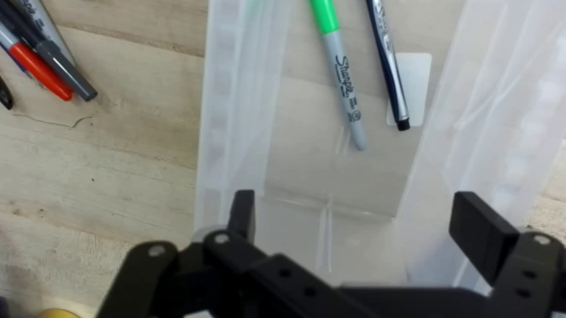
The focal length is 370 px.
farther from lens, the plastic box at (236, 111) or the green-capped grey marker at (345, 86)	The green-capped grey marker
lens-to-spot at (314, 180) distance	291 mm
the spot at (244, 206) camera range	137 mm
